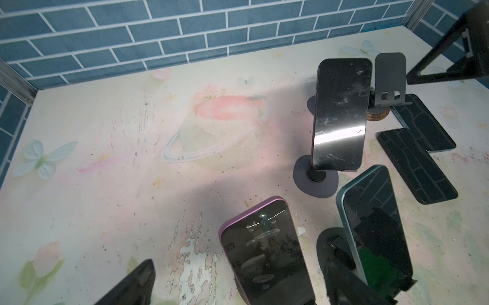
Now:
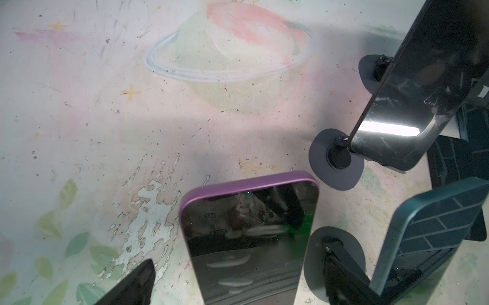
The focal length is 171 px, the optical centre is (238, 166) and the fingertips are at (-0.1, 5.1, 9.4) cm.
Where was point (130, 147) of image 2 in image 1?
[167, 219]
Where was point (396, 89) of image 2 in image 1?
[327, 114]
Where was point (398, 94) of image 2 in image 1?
[330, 117]
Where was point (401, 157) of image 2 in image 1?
[349, 162]
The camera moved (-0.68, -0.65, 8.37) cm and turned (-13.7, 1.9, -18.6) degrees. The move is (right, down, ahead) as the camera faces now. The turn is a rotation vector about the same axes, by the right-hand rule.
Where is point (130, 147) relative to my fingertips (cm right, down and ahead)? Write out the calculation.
In image 1: (167, 219)
Lens distortion: small
With the camera's turn undone = (167, 219) rotated by (13.7, -1.9, 18.6) degrees = (156, 152)
Parallax in x = 156 - 130 = 26 px
Pixels from centre = 156 - 238 = -82 px
Depth = (focal length * move right - pixels from centre * move ahead) / parallax = (171 * (-0.68) - (-82) * 8.37) / 26 = (-116.28 - (-686.34)) / 26 = 570.06 / 26 = 21.9 cm
Right of the camera: about -13.7 cm
Down from the camera: about -2.3 cm
Offset = (right, down, depth) - fingertips = (-13.7, -2.3, 21.9) - (-0.1, 5.1, 9.4) = (-13.6, -7.4, 12.5) cm
Between the fingers? no
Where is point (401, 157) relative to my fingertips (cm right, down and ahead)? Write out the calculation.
In image 1: (349, 162)
Lens distortion: small
With the camera's turn undone = (349, 162) rotated by (13.7, -1.9, 18.6) degrees = (344, 156)
Parallax in x = 344 - 401 = -57 px
Pixels from centre = 344 - 238 = 106 px
Depth = (focal length * move right - pixels from centre * move ahead) / parallax = (171 * (-0.68) - 106 * 8.37) / (-57) = (-116.28 - 887.22) / (-57) = -1003.5 / (-57) = 17.6 cm
Right of the camera = (x - centre x) * depth / focal length = (401 - 238) * 17.6 / 171 = 16.8 cm
Down from the camera = (y - centre y) * depth / focal length = (157 - 166) * 17.6 / 171 = -0.9 cm
Offset = (right, down, depth) - fingertips = (16.8, -0.9, 17.6) - (-0.1, 5.1, 9.4) = (16.9, -6.0, 8.2) cm
Between the fingers? no
